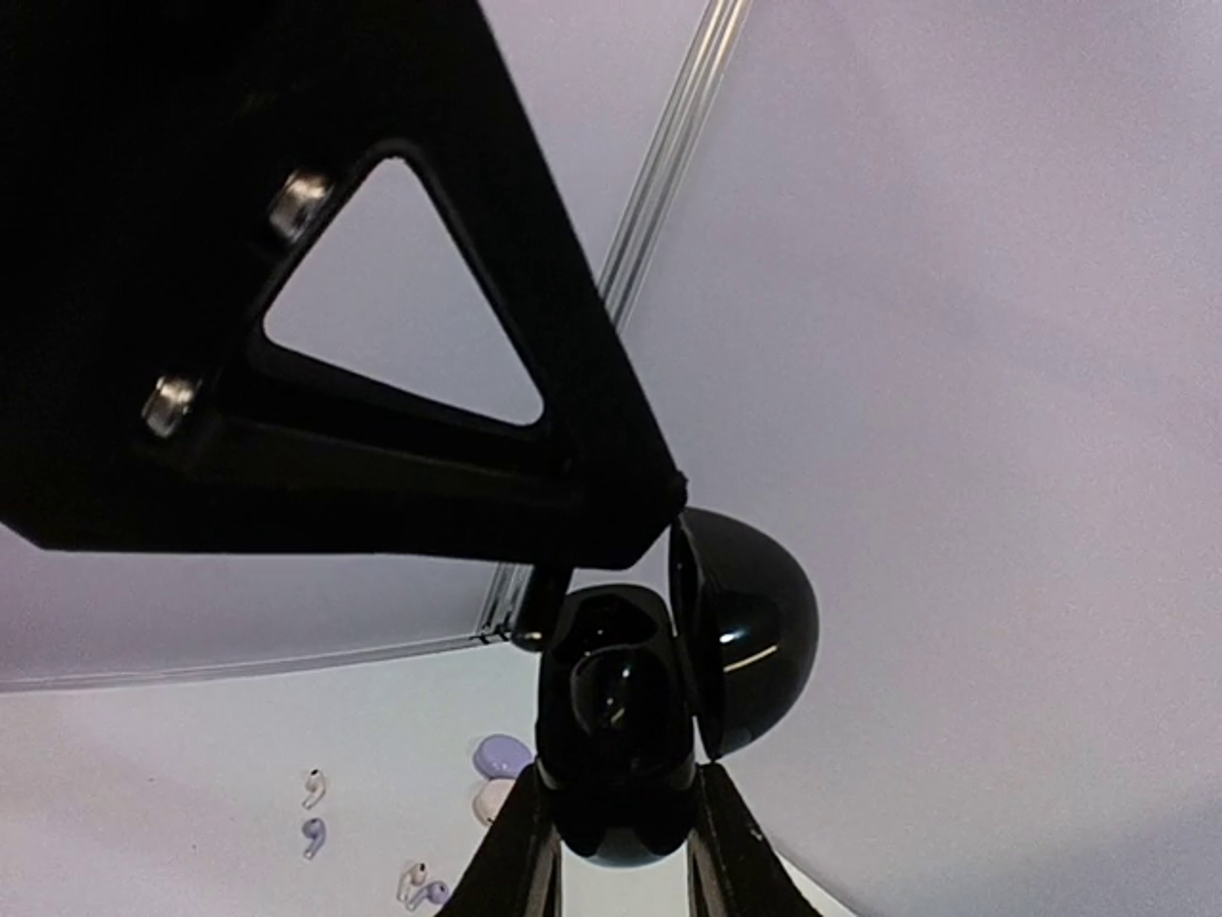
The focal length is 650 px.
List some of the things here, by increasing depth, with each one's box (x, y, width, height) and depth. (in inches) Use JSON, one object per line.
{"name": "white earbud", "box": [397, 864, 31, 40], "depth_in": 14.9}
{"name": "white earbud", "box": [302, 768, 25, 42], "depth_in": 16.4}
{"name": "purple earbud", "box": [474, 736, 59, 43], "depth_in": 20.3}

